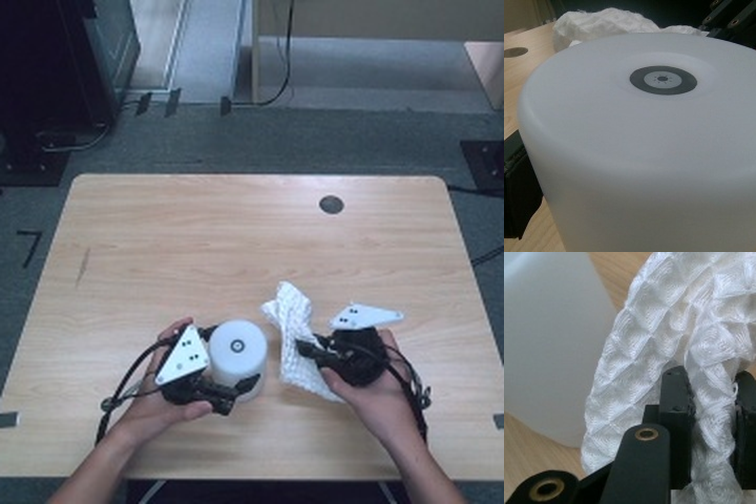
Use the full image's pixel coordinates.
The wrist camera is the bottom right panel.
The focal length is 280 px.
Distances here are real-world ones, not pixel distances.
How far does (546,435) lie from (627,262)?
0.639ft

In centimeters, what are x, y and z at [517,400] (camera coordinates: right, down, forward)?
(-5.2, 1.1, 14.7)

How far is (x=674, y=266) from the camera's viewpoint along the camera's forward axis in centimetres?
9.2

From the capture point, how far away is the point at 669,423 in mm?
76

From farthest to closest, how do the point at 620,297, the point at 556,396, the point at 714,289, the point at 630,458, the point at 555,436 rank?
the point at 620,297, the point at 555,436, the point at 556,396, the point at 714,289, the point at 630,458

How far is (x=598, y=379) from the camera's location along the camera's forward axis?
4.16 inches

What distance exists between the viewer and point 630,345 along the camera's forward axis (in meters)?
0.099

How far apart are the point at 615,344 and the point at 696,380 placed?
0.032 m

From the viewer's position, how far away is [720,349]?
0.270 feet

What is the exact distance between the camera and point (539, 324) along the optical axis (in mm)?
121

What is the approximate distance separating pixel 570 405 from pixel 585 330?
0.043m

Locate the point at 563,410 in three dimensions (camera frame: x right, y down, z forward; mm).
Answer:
(-34, 17, 160)

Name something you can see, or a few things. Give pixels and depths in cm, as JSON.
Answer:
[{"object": "white cloth", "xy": [720, 303], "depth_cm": 8.4}]

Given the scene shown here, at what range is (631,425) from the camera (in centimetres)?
10.5

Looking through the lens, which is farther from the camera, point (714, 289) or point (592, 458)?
point (592, 458)

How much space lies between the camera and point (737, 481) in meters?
0.076

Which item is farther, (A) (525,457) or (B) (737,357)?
(A) (525,457)
